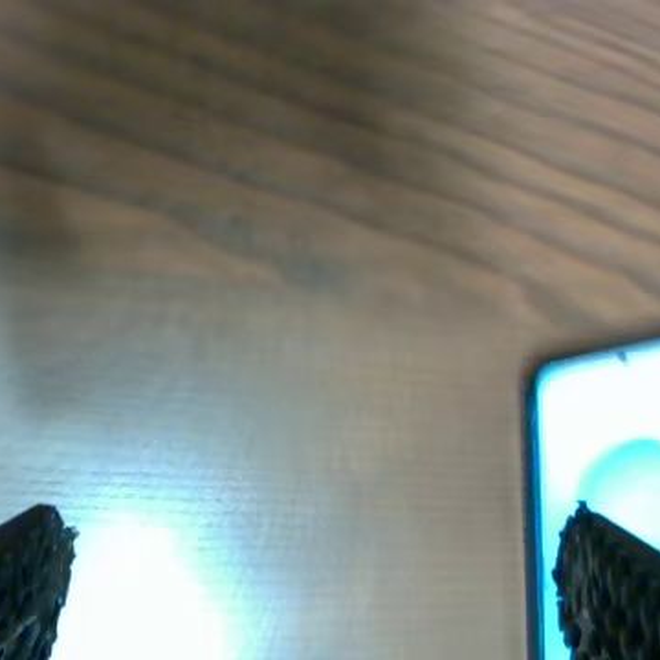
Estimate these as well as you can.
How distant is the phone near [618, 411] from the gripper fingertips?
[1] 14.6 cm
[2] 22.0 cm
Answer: 1
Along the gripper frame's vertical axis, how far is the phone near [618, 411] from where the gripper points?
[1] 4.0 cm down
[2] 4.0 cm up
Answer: 1
